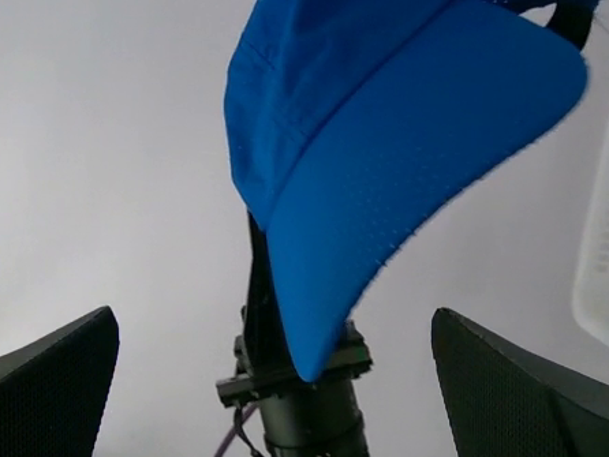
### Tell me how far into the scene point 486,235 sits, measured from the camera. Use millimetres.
578

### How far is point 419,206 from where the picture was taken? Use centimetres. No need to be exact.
16

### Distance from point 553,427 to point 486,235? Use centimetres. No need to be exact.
52

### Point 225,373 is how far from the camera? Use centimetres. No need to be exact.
63

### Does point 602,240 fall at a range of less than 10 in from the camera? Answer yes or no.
No

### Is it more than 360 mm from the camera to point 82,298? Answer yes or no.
Yes

